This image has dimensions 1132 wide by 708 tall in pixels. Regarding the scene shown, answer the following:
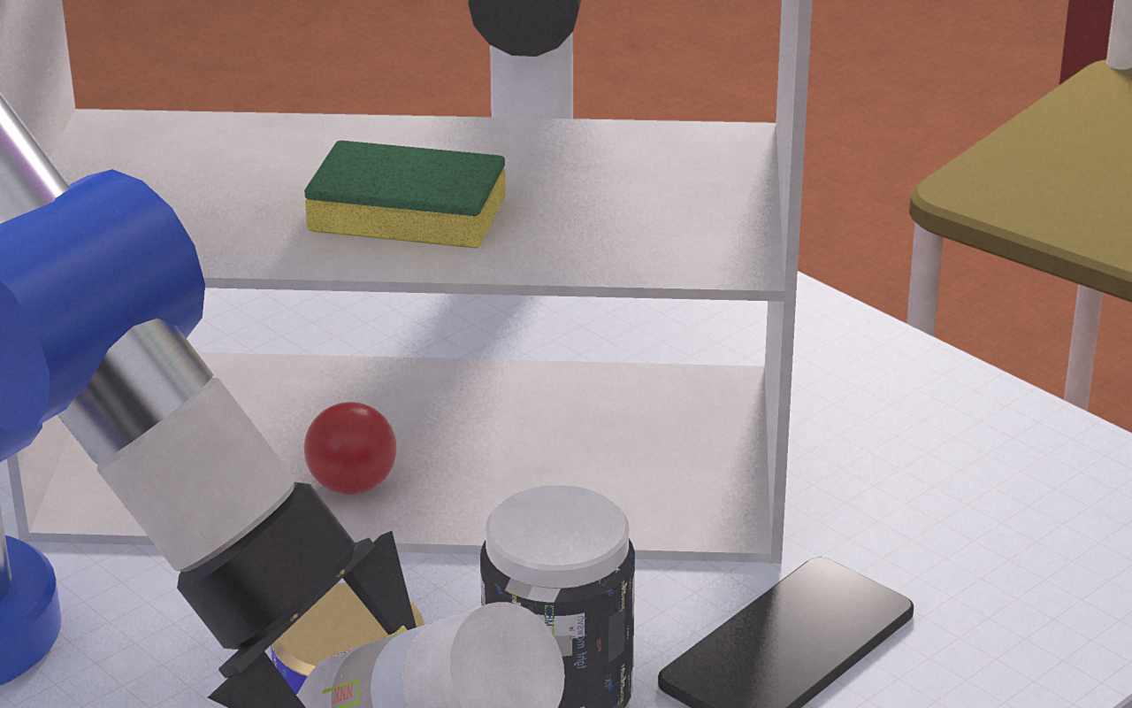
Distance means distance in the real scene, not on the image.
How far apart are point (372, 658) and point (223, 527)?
0.300 feet

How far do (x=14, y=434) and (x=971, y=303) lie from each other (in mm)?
1901

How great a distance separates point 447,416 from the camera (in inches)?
60.60

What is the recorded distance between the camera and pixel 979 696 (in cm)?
131.0

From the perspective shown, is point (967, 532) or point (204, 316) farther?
point (204, 316)

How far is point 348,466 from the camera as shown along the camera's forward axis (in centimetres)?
143.1

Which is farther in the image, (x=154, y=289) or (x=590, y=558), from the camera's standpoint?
(x=590, y=558)

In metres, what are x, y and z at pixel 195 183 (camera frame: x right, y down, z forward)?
(-0.223, -0.102, 1.428)

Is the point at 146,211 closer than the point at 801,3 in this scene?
Yes

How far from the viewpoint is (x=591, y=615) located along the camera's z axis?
123.9 centimetres

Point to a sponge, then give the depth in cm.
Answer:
(406,194), 135.7 cm

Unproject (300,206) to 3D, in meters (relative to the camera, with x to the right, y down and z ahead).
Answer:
(-0.157, -0.087, 1.403)

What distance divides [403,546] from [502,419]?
0.146 metres

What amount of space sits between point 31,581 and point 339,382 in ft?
0.973

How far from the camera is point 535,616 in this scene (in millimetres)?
1061

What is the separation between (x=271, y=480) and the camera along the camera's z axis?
109.7 cm

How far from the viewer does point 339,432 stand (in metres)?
1.432

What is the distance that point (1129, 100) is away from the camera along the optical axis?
96.08 inches

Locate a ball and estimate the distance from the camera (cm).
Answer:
[350,448], 142.9 cm
